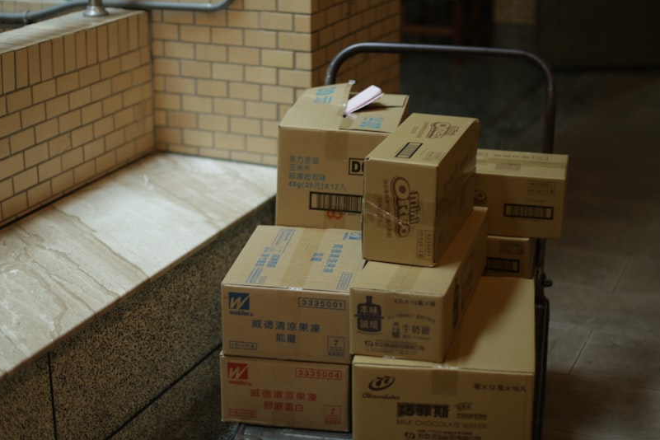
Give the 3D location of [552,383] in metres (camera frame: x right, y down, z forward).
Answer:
(0.75, 0.55, 3.25)

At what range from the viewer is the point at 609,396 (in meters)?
3.16

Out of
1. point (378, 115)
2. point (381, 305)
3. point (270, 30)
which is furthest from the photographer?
point (270, 30)

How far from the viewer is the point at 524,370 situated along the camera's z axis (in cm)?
210

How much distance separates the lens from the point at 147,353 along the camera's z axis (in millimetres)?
2830

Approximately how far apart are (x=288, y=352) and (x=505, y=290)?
0.57 metres

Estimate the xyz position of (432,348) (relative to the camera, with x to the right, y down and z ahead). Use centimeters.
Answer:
(22, 28, 211)

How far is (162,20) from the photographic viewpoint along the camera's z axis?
3495 millimetres

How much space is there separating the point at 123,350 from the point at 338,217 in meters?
0.71

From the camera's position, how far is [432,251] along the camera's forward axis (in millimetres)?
2195

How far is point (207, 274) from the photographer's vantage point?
3.06 m

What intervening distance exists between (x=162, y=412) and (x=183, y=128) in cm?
115

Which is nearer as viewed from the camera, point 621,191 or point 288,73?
point 288,73

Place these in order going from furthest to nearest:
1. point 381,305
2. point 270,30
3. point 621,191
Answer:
point 621,191, point 270,30, point 381,305

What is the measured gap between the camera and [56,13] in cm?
349

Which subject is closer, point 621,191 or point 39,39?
point 39,39

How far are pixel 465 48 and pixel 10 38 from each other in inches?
55.8

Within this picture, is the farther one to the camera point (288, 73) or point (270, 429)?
point (288, 73)

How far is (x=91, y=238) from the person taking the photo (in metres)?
2.93

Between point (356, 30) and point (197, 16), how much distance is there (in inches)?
23.9

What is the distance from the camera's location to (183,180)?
3425 mm

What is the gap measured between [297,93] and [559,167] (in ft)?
3.61

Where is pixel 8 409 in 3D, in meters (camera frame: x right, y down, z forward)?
(-0.75, 0.44, 2.28)
